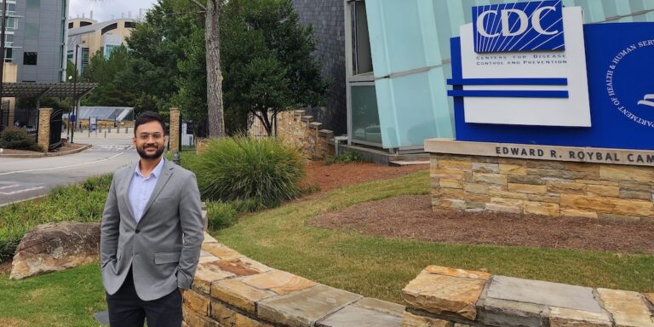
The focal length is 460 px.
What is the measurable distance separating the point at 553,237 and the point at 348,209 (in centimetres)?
345

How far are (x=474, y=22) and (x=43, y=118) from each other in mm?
27919

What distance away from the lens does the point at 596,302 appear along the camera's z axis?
2.48 metres

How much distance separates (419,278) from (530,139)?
491 cm

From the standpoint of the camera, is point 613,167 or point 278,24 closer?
point 613,167

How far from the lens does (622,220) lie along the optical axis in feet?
20.4

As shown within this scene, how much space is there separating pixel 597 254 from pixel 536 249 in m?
0.61

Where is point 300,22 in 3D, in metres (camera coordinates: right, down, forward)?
(-1.51, -7.95, 26.20)

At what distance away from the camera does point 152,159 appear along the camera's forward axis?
258 cm

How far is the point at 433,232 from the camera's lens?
20.7ft

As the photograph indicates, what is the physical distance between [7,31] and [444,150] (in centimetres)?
6080

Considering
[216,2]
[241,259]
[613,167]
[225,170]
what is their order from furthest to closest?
[216,2], [225,170], [613,167], [241,259]

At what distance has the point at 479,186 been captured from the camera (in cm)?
709

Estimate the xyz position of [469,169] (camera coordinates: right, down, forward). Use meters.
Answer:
(2.20, 0.10, 7.18)

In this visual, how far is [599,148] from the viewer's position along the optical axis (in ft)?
20.9

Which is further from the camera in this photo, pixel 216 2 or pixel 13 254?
pixel 216 2

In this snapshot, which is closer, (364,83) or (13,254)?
(13,254)

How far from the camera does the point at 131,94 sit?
229 feet

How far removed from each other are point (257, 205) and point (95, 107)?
6668cm

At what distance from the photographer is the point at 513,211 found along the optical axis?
6.87 m

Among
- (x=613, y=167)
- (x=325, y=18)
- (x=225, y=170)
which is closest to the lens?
(x=613, y=167)

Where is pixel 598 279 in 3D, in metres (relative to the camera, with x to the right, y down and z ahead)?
(2.56, 1.10, 4.39)

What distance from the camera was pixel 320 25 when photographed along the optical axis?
24.1 metres
